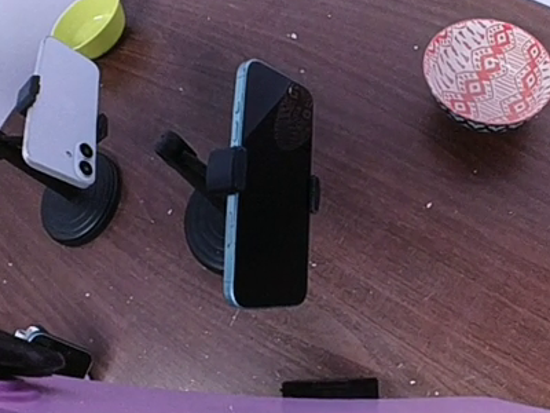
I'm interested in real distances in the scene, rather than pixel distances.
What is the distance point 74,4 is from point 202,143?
0.330 meters

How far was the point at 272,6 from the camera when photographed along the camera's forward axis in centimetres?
53.7

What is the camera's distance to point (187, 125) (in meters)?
0.502

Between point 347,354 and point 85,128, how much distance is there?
29.7cm

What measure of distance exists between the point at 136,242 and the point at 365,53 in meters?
0.309

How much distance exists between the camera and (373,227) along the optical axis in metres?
0.398

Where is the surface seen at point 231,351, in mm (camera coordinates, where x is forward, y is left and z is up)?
(395, 39, -126)

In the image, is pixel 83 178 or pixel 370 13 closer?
pixel 83 178

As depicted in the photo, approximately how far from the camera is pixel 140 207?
0.480 m

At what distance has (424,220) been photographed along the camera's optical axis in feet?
1.270

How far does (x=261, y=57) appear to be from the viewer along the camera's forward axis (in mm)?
509

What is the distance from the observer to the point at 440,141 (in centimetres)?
40.9

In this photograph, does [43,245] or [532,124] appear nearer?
[532,124]

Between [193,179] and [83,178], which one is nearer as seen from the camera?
[193,179]

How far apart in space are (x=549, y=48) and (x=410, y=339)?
33.3cm

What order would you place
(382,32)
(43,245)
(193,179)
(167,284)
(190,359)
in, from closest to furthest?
(193,179) → (190,359) → (167,284) → (382,32) → (43,245)

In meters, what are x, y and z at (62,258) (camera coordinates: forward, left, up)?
(0.490, 0.241, -0.055)

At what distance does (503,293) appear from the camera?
0.343 metres

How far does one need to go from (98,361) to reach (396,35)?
18.09 inches

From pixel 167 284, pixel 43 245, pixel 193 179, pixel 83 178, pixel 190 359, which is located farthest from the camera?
pixel 43 245

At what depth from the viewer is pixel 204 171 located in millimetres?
318

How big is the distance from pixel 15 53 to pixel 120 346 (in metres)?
0.510

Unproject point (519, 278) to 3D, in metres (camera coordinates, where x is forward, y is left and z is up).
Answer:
(0.344, -0.200, -0.059)
